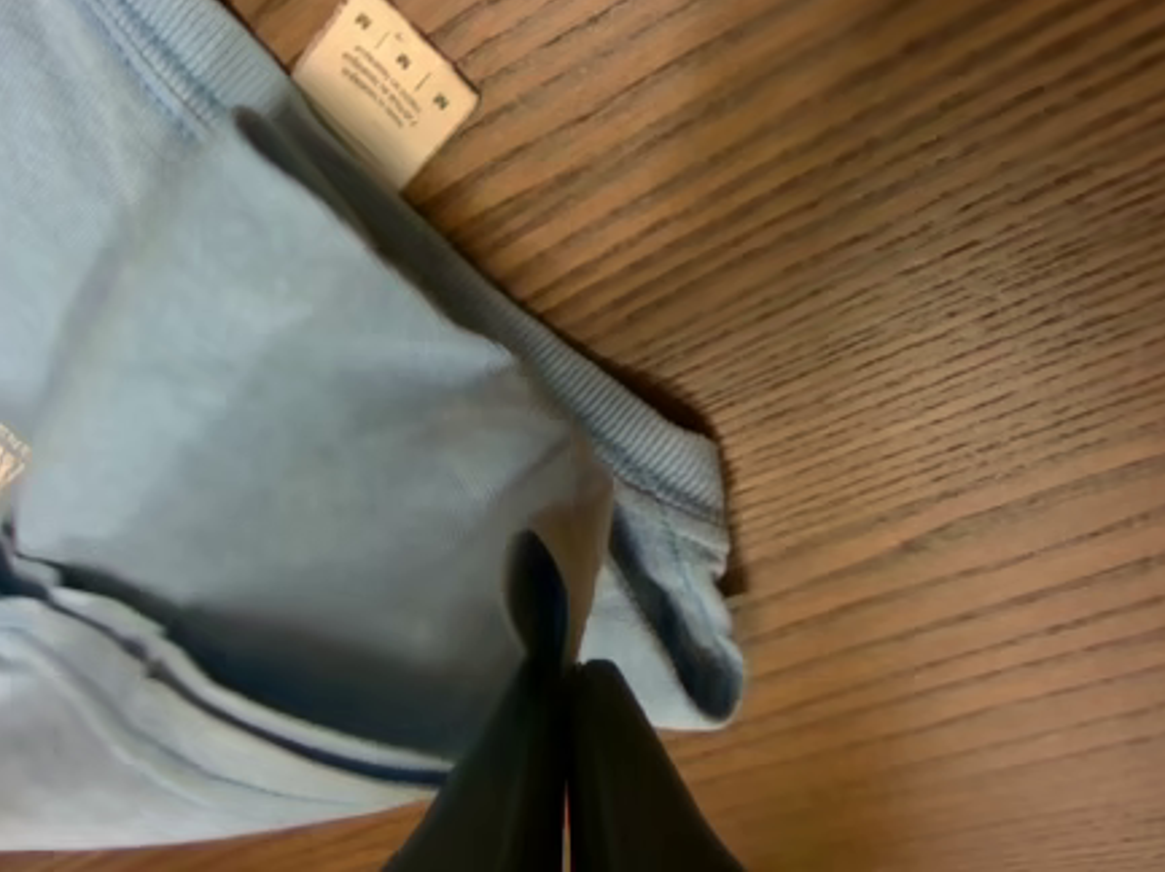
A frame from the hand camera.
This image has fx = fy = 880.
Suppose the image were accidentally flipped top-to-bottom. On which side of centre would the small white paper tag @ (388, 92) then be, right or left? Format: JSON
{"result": "left"}
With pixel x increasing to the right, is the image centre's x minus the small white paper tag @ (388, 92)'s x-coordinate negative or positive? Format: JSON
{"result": "positive"}
